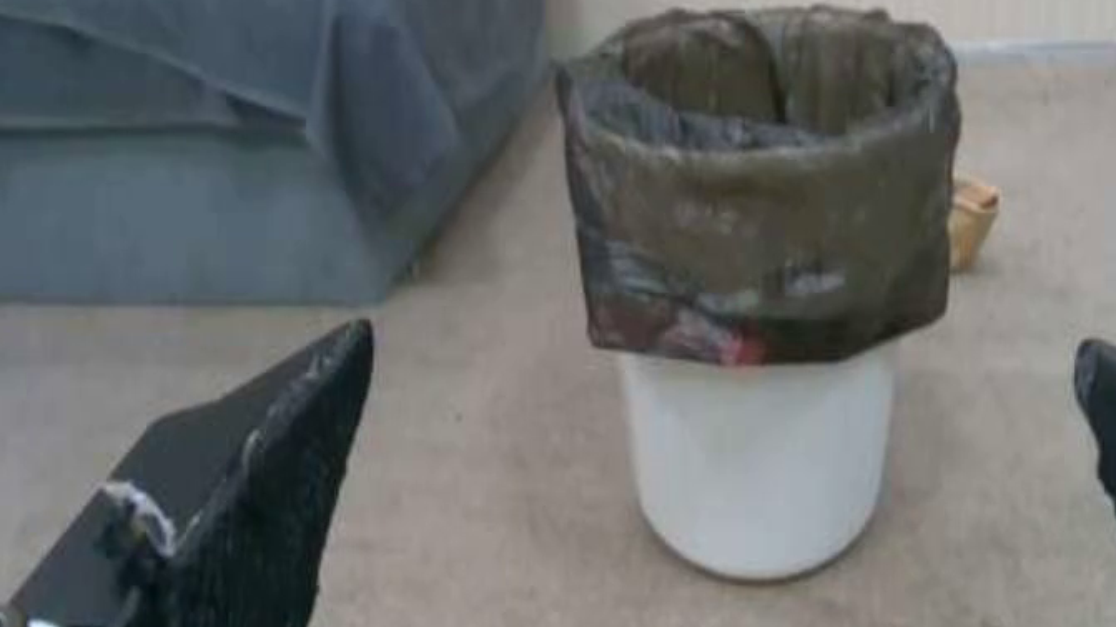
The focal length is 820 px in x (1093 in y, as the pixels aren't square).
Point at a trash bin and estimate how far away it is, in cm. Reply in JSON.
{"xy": [755, 157], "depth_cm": 44.4}
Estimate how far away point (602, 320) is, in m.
0.492
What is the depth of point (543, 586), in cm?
60.2
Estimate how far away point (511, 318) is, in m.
0.894
